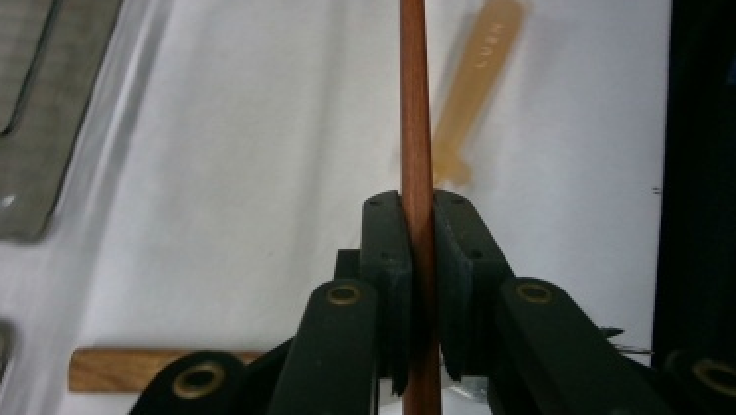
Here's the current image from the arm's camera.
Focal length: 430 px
Q: Need to know the nearer one: the point at (337, 58) or the point at (483, 344).
A: the point at (483, 344)
Q: What is the distance between the camera and the point at (460, 111) in metres? Round it.
A: 0.16 m
Q: quick q: the point at (285, 54) farther from cam than the point at (547, 236)?
A: yes
Q: If you stretched a string from the point at (454, 220) straight to the point at (460, 111), how long would it be in metres? Round it.
A: 0.08 m
Q: What's the distance from my viewpoint to the point at (454, 220) in metres? Round it.
A: 0.09 m
